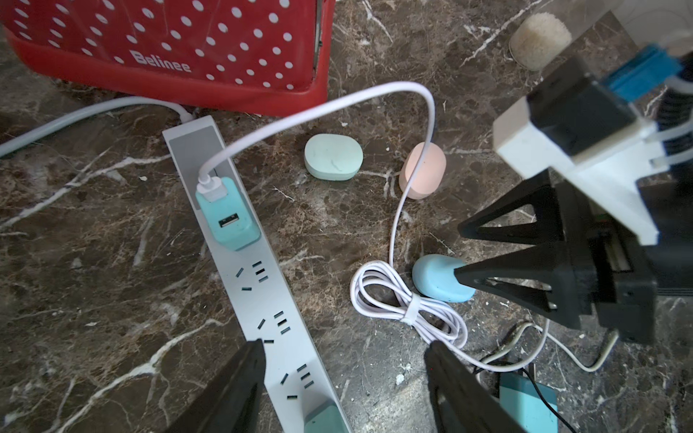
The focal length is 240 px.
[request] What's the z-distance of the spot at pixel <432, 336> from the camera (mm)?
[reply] 222 millimetres.
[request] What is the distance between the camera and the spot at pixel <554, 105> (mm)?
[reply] 110 millimetres.
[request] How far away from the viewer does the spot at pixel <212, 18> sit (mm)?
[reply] 166 millimetres.
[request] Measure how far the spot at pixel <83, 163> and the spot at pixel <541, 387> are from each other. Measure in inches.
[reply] 18.3 inches.
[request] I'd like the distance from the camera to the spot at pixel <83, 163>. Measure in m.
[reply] 0.223 metres.
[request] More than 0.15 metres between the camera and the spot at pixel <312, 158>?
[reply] Yes.
